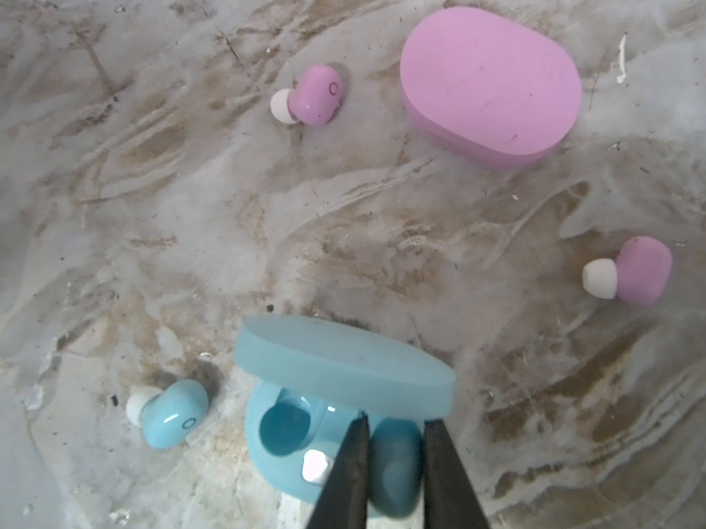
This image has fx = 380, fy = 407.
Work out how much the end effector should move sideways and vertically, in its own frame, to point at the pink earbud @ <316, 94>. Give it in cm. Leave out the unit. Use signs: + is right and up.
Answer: [-2.6, 6.4]
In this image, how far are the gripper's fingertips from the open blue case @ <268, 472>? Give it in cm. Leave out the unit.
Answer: 4.7
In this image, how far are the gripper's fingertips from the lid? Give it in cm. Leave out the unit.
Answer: 2.4
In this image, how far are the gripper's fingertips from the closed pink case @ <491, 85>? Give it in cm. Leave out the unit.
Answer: 9.7
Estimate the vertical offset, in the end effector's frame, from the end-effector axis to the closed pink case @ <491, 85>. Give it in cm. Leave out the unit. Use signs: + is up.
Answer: 6.9
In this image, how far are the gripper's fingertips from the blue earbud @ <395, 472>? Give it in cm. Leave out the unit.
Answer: 1.1
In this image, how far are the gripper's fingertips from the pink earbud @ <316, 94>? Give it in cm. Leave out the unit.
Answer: 10.5
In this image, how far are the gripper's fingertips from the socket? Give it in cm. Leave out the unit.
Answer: 4.2
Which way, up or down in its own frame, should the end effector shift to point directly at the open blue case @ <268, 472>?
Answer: down
